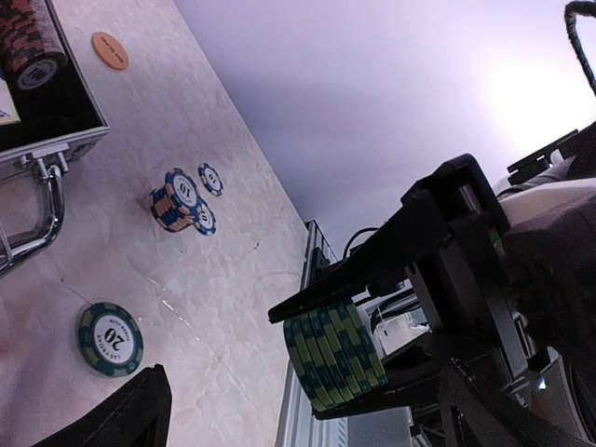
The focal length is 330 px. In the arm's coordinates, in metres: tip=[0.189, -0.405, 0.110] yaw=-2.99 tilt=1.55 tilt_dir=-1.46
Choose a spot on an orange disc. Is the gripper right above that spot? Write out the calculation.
Orange disc: pixel (108, 48)
Going straight down, the gripper lands at: (113, 428)
Offset right in the picture ≈ -0.195 m
Offset up in the picture ≈ 0.238 m
Picture right, in the arm's axes = (cos(yaw), sin(yaw)) = (cos(-2.99), sin(-2.99)) = (-0.989, -0.151)
Picture up, in the arm's axes = (-sin(yaw), cos(yaw)) = (0.151, -0.989)
Move = offset right × picture right + offset up × picture up = -0.195 × (-0.989, -0.151) + 0.238 × (0.151, -0.989) = (0.229, -0.206) m
Target = tip + move = (0.189, -0.405) + (0.229, -0.206) = (0.418, -0.611) m
Length of the move = √(0.229² + (-0.206)²) = 0.308 m
Lined up (within 0.02 m)? 0.308 ≥ 0.02, so no
